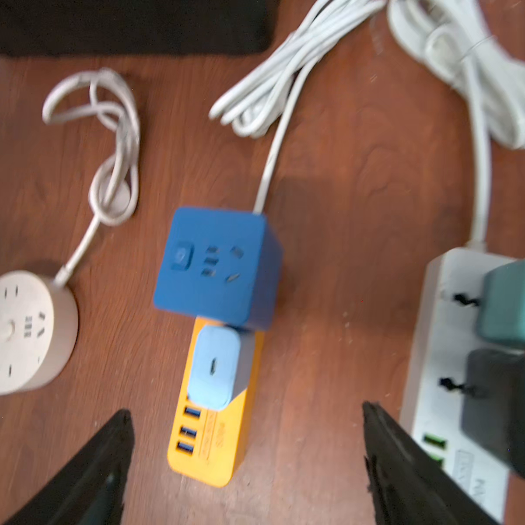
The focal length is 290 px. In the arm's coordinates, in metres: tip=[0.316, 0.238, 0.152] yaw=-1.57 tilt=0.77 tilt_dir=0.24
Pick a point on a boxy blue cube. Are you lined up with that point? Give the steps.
Boxy blue cube: at (217, 268)
Going straight down, the gripper lands at: (295, 381)
Gap right in the picture ≈ -0.033 m
Gap up in the picture ≈ 0.063 m
Picture right, in the arm's axes = (cos(yaw), sin(yaw)) = (cos(-1.57), sin(-1.57)) = (0.001, -1.000)
Picture up, in the arm's axes = (-sin(yaw), cos(yaw)) = (1.000, 0.001)
Move = gap right · picture right + gap up · picture up = -0.033 · (0.001, -1.000) + 0.063 · (1.000, 0.001) = (0.063, 0.033) m
Goal = tip + move = (0.316, 0.238) + (0.063, 0.033) = (0.379, 0.271) m
Length of the move = √(0.063² + 0.033²) = 0.071 m
Lined up (within 0.02 m)? 0.071 ≥ 0.02, so no
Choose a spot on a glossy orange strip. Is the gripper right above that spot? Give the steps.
Glossy orange strip: at (208, 459)
Going straight down, the gripper lands at: (295, 381)
Gap right in the picture ≈ -0.054 m
Gap up in the picture ≈ -0.043 m
Picture right, in the arm's axes = (cos(yaw), sin(yaw)) = (cos(-1.57), sin(-1.57)) = (0.001, -1.000)
Picture up, in the arm's axes = (-sin(yaw), cos(yaw)) = (1.000, 0.001)
Move = gap right · picture right + gap up · picture up = -0.054 · (0.001, -1.000) + (-0.043) · (1.000, 0.001) = (-0.043, 0.054) m
Goal = tip + move = (0.316, 0.238) + (-0.043, 0.054) = (0.273, 0.292) m
Length of the move = √((-0.043)² + 0.054²) = 0.069 m
Lined up (within 0.02 m)? 0.069 ≥ 0.02, so no
